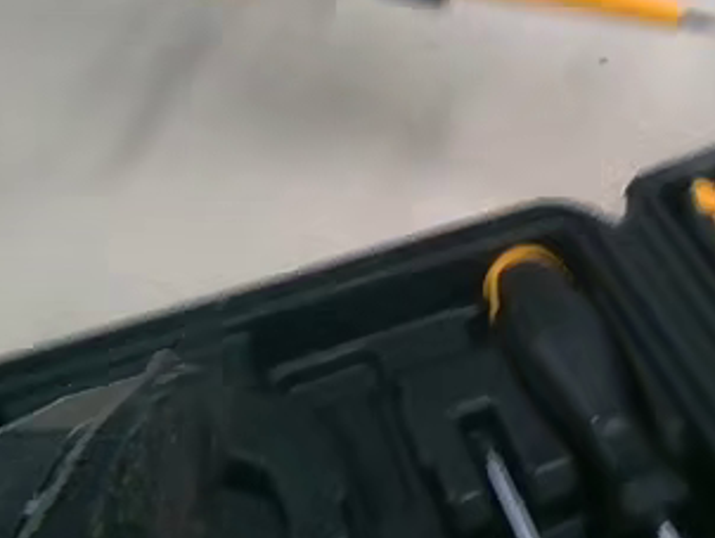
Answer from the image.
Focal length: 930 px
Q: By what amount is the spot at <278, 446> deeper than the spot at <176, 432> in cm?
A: The depth offset of the spot at <278, 446> relative to the spot at <176, 432> is 12.9 cm.
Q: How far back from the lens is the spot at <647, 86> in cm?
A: The z-distance from the camera to the spot at <647, 86> is 32.5 cm.
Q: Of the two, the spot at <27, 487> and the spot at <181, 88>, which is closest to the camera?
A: Between the spot at <181, 88> and the spot at <27, 487>, the nearer to the camera turns out to be the spot at <27, 487>.
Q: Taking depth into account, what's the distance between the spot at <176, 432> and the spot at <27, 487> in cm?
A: The vector from the spot at <176, 432> to the spot at <27, 487> has a length of 2.0 cm.
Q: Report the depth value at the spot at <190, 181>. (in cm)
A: The depth of the spot at <190, 181> is 32.2 cm.
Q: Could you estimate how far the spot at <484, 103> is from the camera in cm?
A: The range from the camera to the spot at <484, 103> is 33.0 cm.
